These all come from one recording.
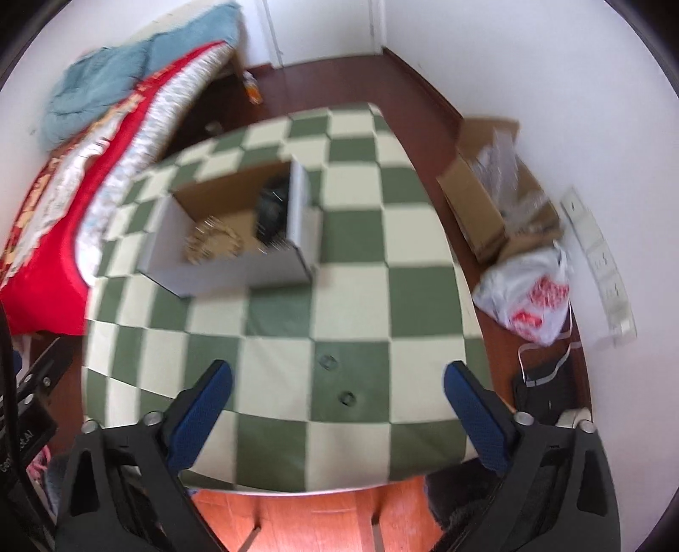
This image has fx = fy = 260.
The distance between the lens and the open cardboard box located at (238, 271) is 24.0cm.
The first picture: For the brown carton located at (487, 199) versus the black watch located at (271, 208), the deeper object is the brown carton.
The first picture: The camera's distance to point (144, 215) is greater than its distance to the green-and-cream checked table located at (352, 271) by 8.3cm.
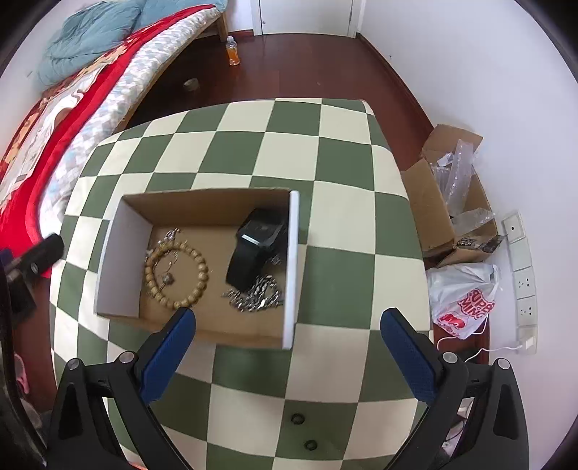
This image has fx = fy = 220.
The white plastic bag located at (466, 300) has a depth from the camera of 44.6cm.
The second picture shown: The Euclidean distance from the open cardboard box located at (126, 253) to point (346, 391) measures 26.0cm.
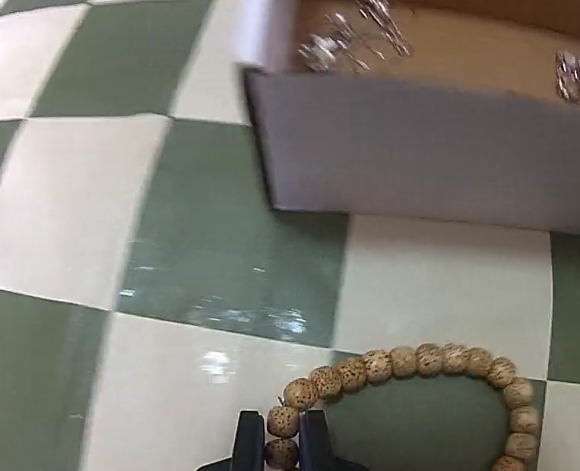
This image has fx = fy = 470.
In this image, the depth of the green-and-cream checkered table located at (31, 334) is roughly 14.9cm.
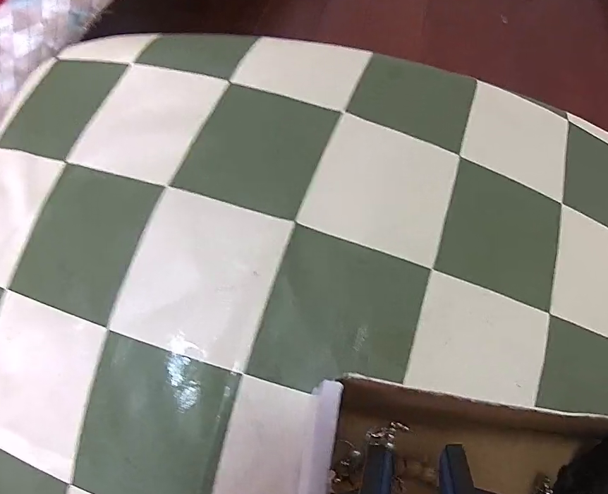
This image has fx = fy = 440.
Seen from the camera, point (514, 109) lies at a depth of 26.6cm.
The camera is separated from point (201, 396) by 18.6cm.
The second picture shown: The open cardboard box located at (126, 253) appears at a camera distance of 18.6cm.
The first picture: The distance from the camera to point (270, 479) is 19.6cm.
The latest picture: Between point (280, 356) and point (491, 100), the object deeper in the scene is point (491, 100).
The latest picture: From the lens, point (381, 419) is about 18.3cm away.
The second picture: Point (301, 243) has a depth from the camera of 22.7cm.
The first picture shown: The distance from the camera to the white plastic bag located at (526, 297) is 51.7cm.
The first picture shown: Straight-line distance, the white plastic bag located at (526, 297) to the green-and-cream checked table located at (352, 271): 51.1cm.
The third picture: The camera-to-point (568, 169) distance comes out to 12.2cm.
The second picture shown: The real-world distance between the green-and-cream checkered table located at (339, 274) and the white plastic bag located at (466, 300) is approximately 50.4cm.
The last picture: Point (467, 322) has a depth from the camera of 20.7cm.
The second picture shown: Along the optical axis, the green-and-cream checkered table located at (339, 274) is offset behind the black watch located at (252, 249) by 4.4cm.
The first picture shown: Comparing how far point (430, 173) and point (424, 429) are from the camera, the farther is point (430, 173).
